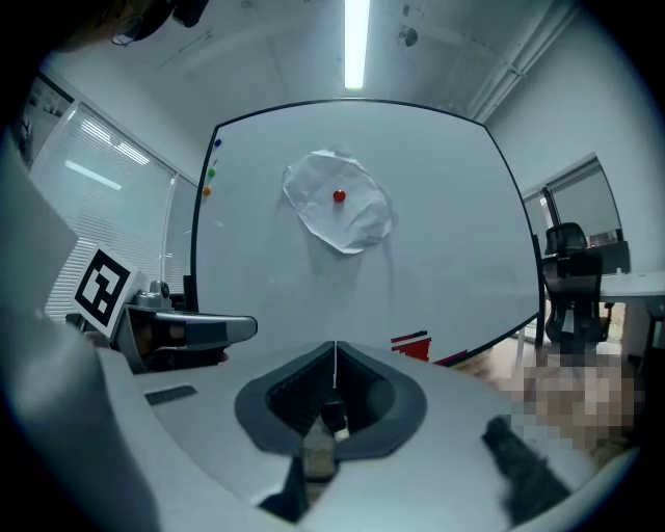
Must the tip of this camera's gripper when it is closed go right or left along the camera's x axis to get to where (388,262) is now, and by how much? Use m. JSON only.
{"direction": "right", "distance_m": 0.127}

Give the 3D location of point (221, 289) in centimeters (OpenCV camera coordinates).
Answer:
(-28.1, 5.8, 33.7)

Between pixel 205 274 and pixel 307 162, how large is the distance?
0.400 m

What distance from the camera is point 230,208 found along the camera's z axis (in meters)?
0.359

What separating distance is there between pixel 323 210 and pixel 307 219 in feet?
0.148

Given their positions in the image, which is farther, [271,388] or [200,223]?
[200,223]

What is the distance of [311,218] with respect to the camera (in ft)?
1.168

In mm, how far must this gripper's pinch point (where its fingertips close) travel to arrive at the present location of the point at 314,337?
250

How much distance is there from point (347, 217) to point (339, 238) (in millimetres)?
54

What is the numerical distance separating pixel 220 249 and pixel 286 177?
0.252 metres

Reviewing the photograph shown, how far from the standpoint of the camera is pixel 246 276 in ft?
1.119

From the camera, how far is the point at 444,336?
0.331 m

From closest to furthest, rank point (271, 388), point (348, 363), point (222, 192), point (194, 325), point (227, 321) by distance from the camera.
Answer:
point (271, 388)
point (348, 363)
point (194, 325)
point (227, 321)
point (222, 192)

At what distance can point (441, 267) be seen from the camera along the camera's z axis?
34.8 centimetres

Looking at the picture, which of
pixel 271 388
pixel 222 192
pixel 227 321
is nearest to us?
pixel 271 388

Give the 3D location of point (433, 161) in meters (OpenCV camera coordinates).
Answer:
(0.299, -0.318, 0.380)

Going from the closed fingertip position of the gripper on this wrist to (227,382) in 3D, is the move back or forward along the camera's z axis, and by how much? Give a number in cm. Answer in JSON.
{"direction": "back", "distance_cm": 6.0}

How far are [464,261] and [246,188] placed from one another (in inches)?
24.30

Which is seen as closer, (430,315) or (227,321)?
(227,321)

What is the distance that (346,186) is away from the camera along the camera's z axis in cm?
36.6

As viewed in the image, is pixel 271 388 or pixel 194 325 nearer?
pixel 271 388

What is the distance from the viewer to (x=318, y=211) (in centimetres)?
35.8

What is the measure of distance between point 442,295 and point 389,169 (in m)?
0.355

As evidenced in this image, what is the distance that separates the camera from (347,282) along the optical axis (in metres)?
0.343

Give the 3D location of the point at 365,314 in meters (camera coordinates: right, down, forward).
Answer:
(0.066, 0.108, 0.336)

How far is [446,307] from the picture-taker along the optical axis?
0.339 metres

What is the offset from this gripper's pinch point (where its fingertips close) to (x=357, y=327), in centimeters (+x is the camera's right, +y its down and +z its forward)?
(5.7, 8.5, 22.6)
